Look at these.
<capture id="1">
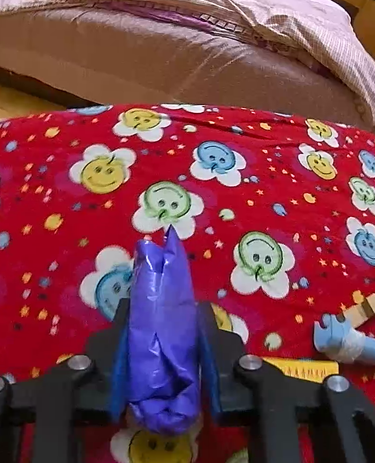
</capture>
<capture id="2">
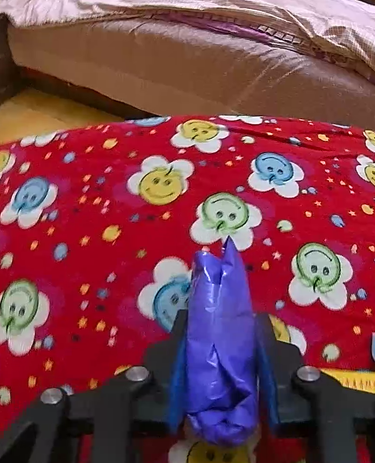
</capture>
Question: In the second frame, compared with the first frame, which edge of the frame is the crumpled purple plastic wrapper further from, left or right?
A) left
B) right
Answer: A

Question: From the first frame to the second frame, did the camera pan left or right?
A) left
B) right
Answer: A

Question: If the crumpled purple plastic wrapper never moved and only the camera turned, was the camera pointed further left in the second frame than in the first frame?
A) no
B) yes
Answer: B

